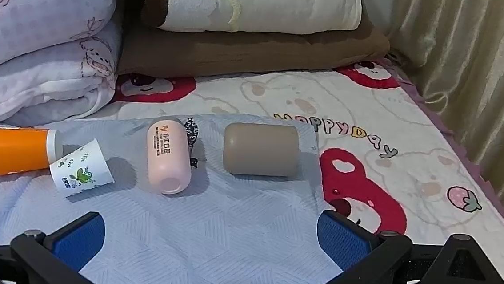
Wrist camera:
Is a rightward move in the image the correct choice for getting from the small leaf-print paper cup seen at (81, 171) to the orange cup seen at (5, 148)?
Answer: no
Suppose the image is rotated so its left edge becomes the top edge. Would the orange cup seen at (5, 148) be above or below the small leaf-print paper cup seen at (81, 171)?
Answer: above
